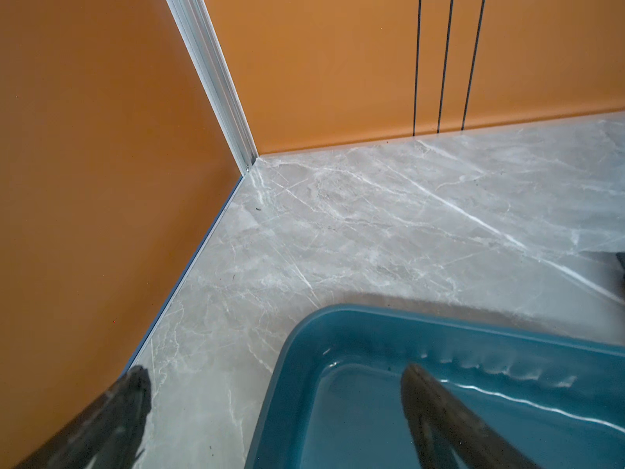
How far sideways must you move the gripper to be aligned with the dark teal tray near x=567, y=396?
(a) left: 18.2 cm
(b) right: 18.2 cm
b
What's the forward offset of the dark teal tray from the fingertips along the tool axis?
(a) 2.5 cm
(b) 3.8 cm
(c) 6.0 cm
b
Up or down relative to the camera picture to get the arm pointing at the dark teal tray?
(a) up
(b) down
b
